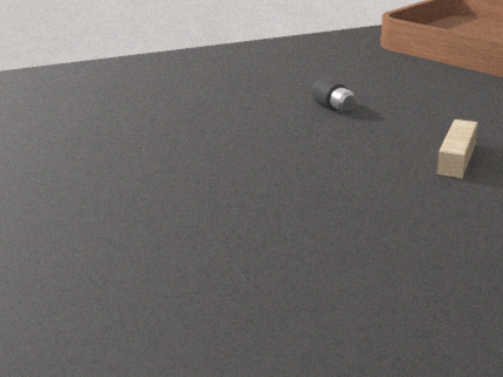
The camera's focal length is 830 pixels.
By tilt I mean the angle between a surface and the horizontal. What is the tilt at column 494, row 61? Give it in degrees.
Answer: 90 deg
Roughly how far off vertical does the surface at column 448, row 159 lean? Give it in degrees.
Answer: 0 deg
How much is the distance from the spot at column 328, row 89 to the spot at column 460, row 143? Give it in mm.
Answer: 126 millimetres
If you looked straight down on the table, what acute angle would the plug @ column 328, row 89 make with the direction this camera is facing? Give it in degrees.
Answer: 31 deg
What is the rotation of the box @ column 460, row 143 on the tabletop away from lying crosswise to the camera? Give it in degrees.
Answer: 68 deg
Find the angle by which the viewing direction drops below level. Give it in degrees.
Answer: 26 deg
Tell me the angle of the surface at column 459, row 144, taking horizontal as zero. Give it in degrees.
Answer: 0 deg
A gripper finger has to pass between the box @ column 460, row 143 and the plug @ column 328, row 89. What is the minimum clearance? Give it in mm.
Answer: 80 millimetres
